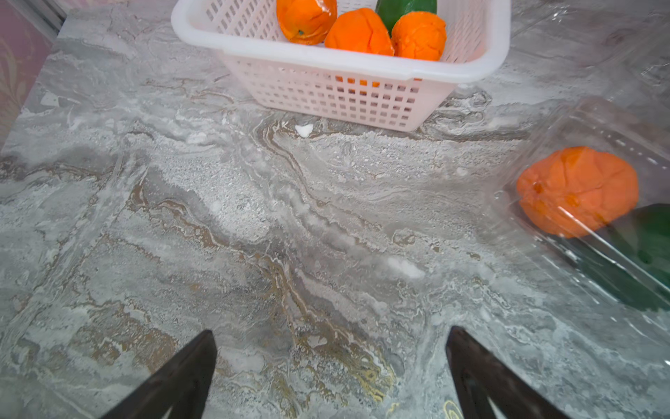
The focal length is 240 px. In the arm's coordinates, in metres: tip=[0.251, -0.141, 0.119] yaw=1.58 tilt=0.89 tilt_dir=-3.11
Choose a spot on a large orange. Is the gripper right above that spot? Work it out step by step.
Large orange: pixel (359, 32)
Going straight down, the gripper lands at: (337, 328)
Offset right in the image ~ 0.026 m
Offset up in the image ~ 0.243 m
Image right, in the arm's axes = (cos(yaw), sin(yaw)) = (cos(1.58), sin(1.58)) = (-0.009, 1.000)
Image up, in the arm's axes = (-sin(yaw), cos(yaw)) = (-1.000, -0.009)
Move = offset right * image right + offset up * image up = 0.026 * (-0.009, 1.000) + 0.243 * (-1.000, -0.009) = (-0.243, 0.024) m
Goal = tip + move = (0.251, -0.141) + (-0.243, 0.024) = (0.008, -0.117) m
Length of the move = sqrt((-0.243)**2 + 0.024**2) = 0.244 m
Lined up (within 0.02 m)? 0.244 >= 0.02, so no
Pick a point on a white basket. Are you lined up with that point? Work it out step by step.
White basket: pixel (378, 90)
Going straight down, the gripper lands at: (337, 328)
Offset right in the image ~ 0.038 m
Offset up in the image ~ 0.173 m
Image right, in the arm's axes = (cos(yaw), sin(yaw)) = (cos(1.58), sin(1.58)) = (-0.009, 1.000)
Image up, in the arm's axes = (-sin(yaw), cos(yaw)) = (-1.000, -0.009)
Move = offset right * image right + offset up * image up = 0.038 * (-0.009, 1.000) + 0.173 * (-1.000, -0.009) = (-0.173, 0.036) m
Goal = tip + move = (0.251, -0.141) + (-0.173, 0.036) = (0.078, -0.105) m
Length of the move = sqrt((-0.173)**2 + 0.036**2) = 0.177 m
Lined up (within 0.02 m)? 0.177 >= 0.02, so no
